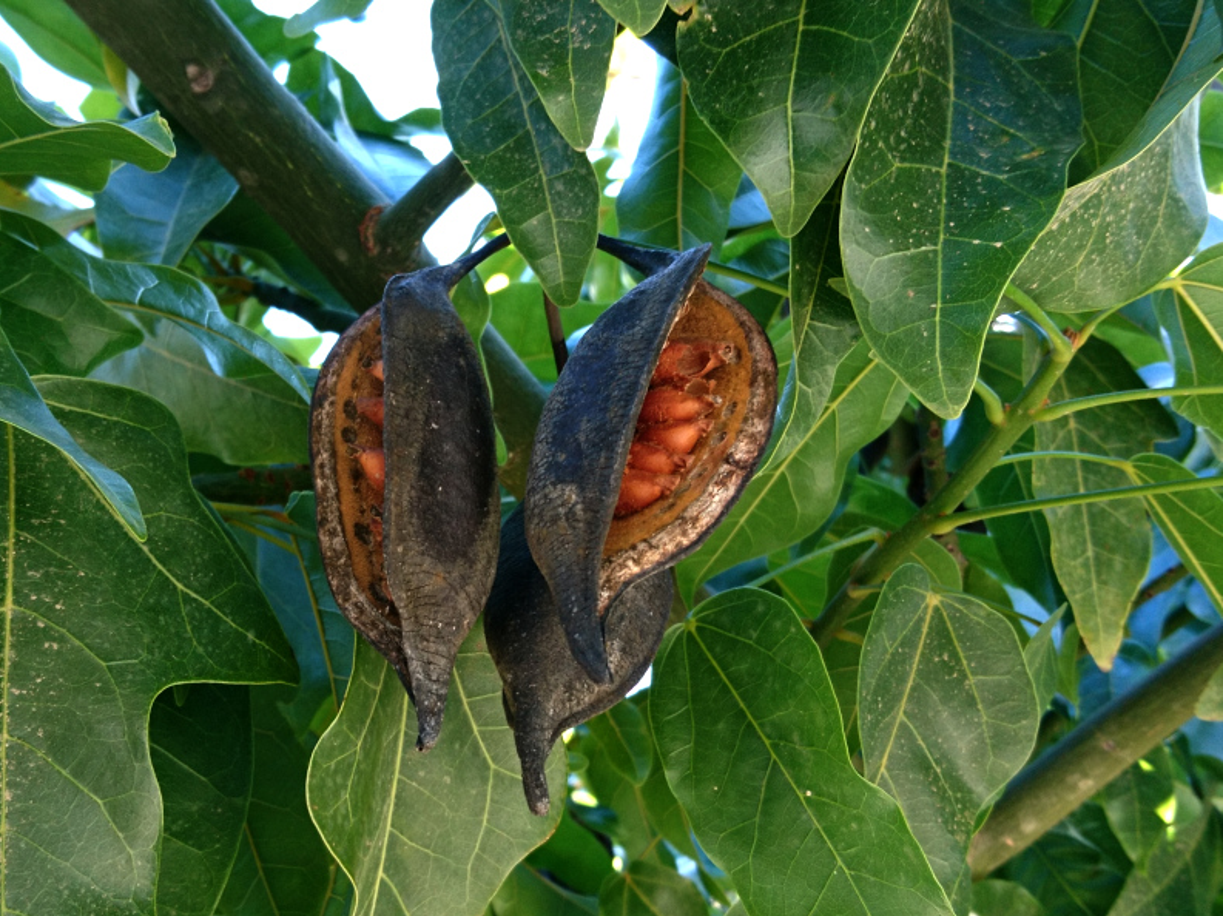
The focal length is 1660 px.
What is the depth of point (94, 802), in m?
0.37
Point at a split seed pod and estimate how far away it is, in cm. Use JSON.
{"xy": [406, 478], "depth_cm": 34.7}
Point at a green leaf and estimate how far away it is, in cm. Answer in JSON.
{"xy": [941, 711], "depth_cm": 45.6}
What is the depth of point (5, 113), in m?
0.38
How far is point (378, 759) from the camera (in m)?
0.40
